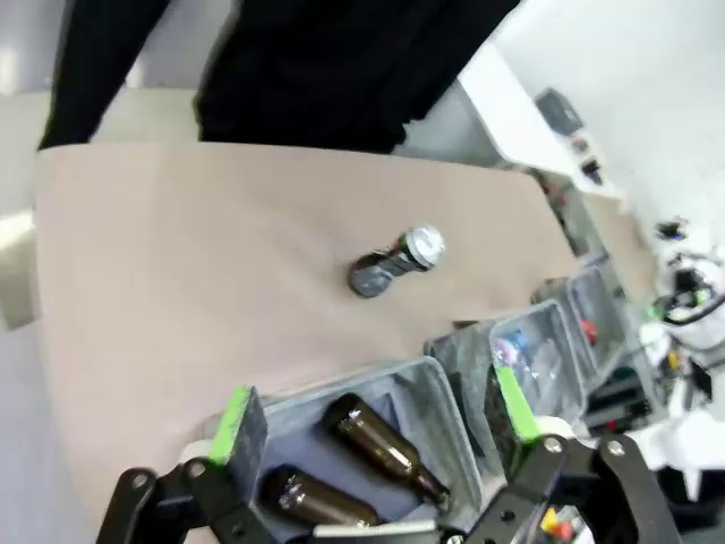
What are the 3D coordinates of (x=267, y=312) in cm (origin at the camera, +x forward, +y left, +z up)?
(46.7, 11.1, -3.9)

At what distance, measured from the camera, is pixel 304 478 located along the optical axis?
35.2cm

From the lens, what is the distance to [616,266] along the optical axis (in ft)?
5.443

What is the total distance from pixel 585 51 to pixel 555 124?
38.67 inches

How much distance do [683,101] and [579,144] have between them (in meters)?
1.677

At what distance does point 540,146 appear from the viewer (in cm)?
135.4

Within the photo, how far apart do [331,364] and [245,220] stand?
0.208m

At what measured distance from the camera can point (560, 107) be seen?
1819mm

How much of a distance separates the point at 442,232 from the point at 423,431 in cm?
36.6

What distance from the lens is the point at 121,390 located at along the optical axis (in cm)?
33.5

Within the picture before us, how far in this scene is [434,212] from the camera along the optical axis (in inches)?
29.21

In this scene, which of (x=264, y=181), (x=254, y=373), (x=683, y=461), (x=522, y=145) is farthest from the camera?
(x=522, y=145)

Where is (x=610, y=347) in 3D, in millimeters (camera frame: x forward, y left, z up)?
(899, -625, -174)

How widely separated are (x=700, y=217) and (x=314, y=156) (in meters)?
3.446

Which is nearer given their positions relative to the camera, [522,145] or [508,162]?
[508,162]

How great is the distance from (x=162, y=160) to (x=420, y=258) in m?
0.342

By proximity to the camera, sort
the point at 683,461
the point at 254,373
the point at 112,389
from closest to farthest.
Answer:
the point at 112,389 → the point at 254,373 → the point at 683,461

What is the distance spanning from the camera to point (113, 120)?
144.7 centimetres

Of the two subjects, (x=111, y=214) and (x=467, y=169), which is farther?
(x=467, y=169)

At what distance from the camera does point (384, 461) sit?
0.423m

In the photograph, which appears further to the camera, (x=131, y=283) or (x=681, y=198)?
(x=681, y=198)

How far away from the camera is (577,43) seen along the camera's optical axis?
7.051 feet

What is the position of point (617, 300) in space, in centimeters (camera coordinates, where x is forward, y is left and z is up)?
(172.6, -123.8, -10.8)
